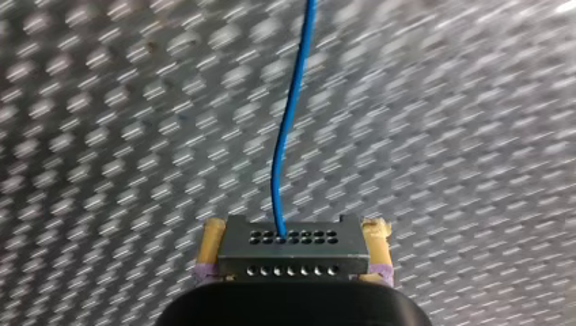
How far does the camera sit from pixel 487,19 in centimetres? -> 19.6 cm
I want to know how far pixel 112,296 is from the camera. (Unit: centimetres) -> 27.7 cm
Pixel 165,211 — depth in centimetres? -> 24.3 cm
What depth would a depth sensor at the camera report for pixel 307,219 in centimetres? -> 25.1 cm
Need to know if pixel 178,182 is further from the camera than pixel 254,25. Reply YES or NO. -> YES
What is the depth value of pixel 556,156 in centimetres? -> 23.7 cm
